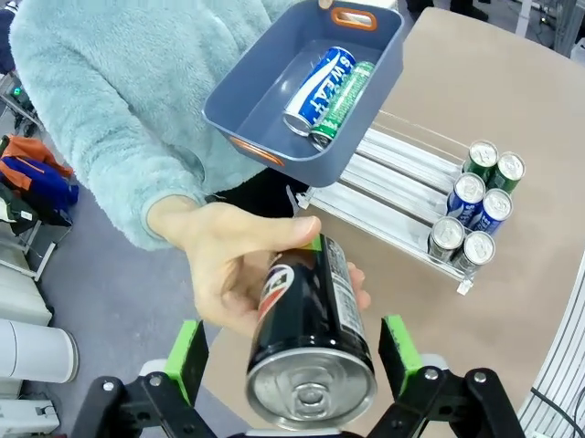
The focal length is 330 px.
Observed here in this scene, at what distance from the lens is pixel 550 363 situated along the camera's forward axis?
0.535 meters

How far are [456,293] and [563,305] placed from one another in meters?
0.239

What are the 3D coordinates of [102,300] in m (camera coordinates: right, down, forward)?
(-1.224, 0.510, 1.812)

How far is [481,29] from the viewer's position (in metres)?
0.726

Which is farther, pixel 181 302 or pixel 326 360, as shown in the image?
pixel 181 302

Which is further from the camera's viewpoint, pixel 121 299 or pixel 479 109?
pixel 121 299

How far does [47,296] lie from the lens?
1.997 meters

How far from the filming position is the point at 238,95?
0.440 meters

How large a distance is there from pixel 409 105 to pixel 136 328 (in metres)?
1.771

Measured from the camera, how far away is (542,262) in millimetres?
513

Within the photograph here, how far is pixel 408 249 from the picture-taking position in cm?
59.5

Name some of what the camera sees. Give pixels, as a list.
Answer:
- dark can (311,319)
- black can (311,338)

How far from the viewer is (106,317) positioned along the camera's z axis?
1.761m

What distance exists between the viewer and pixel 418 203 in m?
0.620

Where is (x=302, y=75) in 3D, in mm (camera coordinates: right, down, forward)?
(12, -228, 482)

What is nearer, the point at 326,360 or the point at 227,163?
the point at 326,360

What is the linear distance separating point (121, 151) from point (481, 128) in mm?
699

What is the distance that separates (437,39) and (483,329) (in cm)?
73.9
